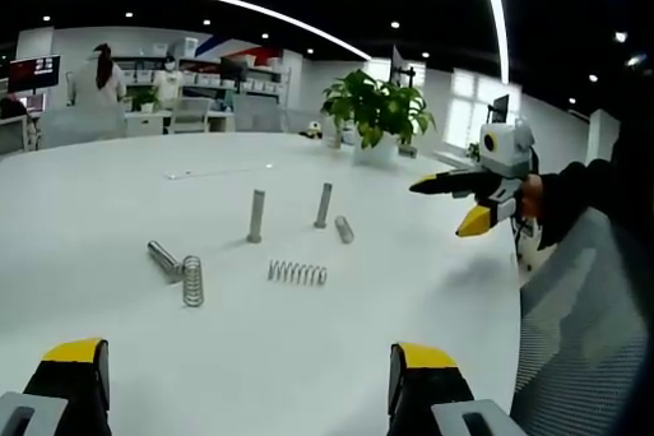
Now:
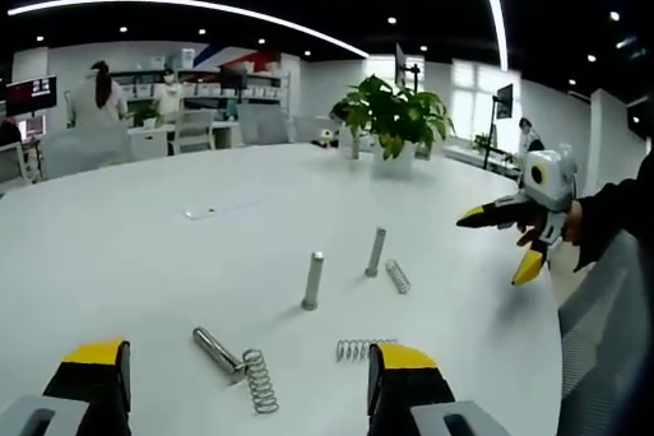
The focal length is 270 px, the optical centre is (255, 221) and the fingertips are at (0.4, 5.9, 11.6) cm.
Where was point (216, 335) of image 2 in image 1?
[164, 247]
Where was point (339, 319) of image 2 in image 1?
[279, 251]
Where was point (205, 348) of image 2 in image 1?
[155, 257]
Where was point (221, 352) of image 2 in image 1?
[166, 257]
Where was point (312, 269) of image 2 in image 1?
[255, 202]
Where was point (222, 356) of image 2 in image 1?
[166, 260]
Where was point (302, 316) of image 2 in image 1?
[246, 247]
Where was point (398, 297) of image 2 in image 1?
[341, 245]
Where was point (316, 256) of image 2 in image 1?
[258, 190]
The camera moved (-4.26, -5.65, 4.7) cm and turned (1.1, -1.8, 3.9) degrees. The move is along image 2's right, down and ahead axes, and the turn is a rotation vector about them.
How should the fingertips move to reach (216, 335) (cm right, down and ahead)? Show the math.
In image 1: (164, 247)
Lens distortion: too large to triangulate
Depth by eye ≈ 21.7 cm
Right of the camera ≈ -3.4 cm
Down from the camera ≈ 9.9 cm
From the fingertips = (right, down, depth) - fingertips = (-3.4, 9.9, 21.7) - (0.4, 5.9, 11.6) = (-3.8, 4.0, 10.1) cm
Would closing now pinch that exact spot? no
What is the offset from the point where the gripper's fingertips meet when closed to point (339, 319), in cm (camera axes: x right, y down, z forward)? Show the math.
In image 1: (279, 251)
Lens distortion: too large to triangulate
Depth by eye ≈ 23.5 cm
Right of the camera ≈ 8.0 cm
Down from the camera ≈ 9.2 cm
From the fingertips = (right, down, depth) - fingertips = (8.0, 9.2, 23.5) - (0.4, 5.9, 11.6) = (7.6, 3.3, 11.9) cm
Would closing now pinch that exact spot? no
